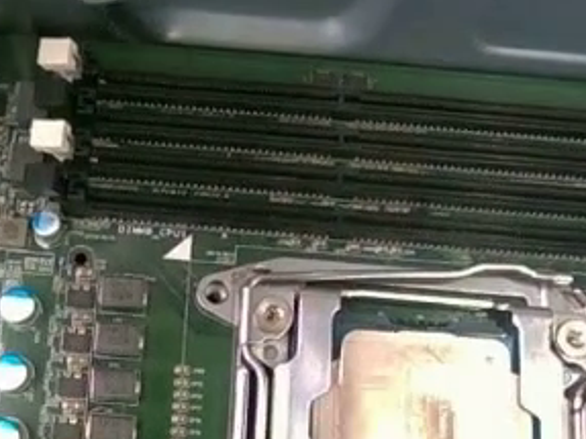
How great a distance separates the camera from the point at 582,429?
0.622ft

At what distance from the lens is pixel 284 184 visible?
0.197 metres

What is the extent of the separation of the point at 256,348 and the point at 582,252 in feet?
0.271

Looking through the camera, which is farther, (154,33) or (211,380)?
(154,33)

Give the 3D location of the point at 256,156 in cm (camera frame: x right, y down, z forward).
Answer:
(-0.9, -1.5, 19.8)

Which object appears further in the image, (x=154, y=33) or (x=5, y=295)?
(x=154, y=33)

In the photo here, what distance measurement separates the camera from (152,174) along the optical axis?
19.1 centimetres

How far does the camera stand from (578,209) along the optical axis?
208 millimetres

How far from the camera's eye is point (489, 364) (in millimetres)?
187

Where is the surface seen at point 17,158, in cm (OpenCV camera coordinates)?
(-6.5, -1.5, 18.6)

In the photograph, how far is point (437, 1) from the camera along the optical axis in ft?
0.621

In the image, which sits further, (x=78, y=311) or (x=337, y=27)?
(x=337, y=27)

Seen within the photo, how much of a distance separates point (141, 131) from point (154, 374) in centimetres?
5.7

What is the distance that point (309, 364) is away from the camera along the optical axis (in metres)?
0.181

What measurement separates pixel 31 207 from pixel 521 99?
0.124 metres

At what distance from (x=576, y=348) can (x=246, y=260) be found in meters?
0.077

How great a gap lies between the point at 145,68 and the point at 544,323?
111 millimetres

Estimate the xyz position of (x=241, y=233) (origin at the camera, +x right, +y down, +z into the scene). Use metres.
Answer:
(-0.012, 0.003, 0.193)

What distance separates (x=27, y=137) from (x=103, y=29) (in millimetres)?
33

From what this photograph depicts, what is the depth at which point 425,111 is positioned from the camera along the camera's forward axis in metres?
0.208

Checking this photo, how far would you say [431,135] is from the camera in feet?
0.678
